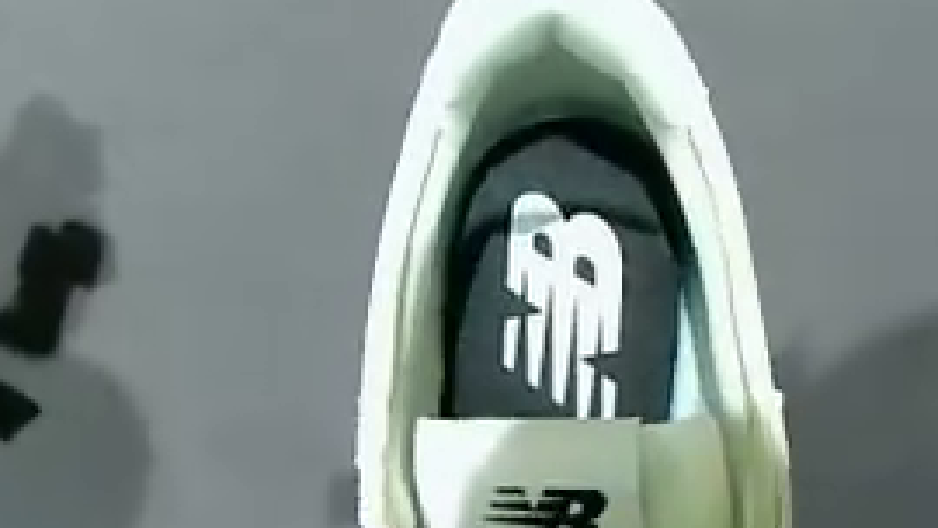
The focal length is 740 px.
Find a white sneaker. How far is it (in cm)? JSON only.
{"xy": [564, 356], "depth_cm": 18.2}
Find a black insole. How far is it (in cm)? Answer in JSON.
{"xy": [564, 258], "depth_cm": 18.4}
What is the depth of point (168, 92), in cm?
25.1
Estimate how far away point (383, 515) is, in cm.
12.7
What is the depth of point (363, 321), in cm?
23.2
